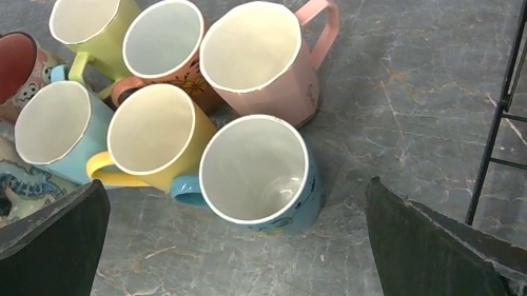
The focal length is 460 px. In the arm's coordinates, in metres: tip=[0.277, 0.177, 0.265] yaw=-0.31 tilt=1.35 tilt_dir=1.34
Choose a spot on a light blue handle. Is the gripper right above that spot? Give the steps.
Light blue handle: at (184, 191)
Where the gripper would land: (348, 287)
Error right in the image ≈ -0.105 m
Error up in the image ≈ 0.066 m
Image right, in the arm's axes = (cos(yaw), sin(yaw)) = (cos(-0.31), sin(-0.31)) = (0.952, -0.305)
Image up, in the arm's axes = (-sin(yaw), cos(yaw)) = (0.305, 0.952)
Move = error right × image right + error up × image up = -0.105 × (0.952, -0.305) + 0.066 × (0.305, 0.952) = (-0.080, 0.095) m
Target = tip + move = (0.277, 0.177) + (-0.080, 0.095) = (0.197, 0.272) m
Distance to move = √((-0.080)² + 0.095²) = 0.124 m
Lined up (within 0.02 m)? 0.124 ≥ 0.02, so no
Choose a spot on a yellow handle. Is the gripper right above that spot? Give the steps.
Yellow handle: at (95, 161)
Where the gripper would land: (348, 287)
Error right in the image ≈ -0.188 m
Error up in the image ≈ 0.101 m
Image right, in the arm's axes = (cos(yaw), sin(yaw)) = (cos(-0.31), sin(-0.31)) = (0.952, -0.305)
Image up, in the arm's axes = (-sin(yaw), cos(yaw)) = (0.305, 0.952)
Move = error right × image right + error up × image up = -0.188 × (0.952, -0.305) + 0.101 × (0.305, 0.952) = (-0.148, 0.153) m
Target = tip + move = (0.277, 0.177) + (-0.148, 0.153) = (0.129, 0.330) m
Distance to move = √((-0.148)² + 0.153²) = 0.213 m
Lined up (within 0.02 m)? 0.213 ≥ 0.02, so no
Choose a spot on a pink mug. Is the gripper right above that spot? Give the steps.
Pink mug: at (259, 63)
Where the gripper would land: (348, 287)
Error right in the image ≈ -0.046 m
Error up in the image ≈ 0.177 m
Image right, in the arm's axes = (cos(yaw), sin(yaw)) = (cos(-0.31), sin(-0.31)) = (0.952, -0.305)
Image up, in the arm's axes = (-sin(yaw), cos(yaw)) = (0.305, 0.952)
Move = error right × image right + error up × image up = -0.046 × (0.952, -0.305) + 0.177 × (0.305, 0.952) = (0.010, 0.183) m
Target = tip + move = (0.277, 0.177) + (0.010, 0.183) = (0.287, 0.360) m
Distance to move = √(0.010² + 0.183²) = 0.183 m
Lined up (within 0.02 m)? 0.183 ≥ 0.02, so no
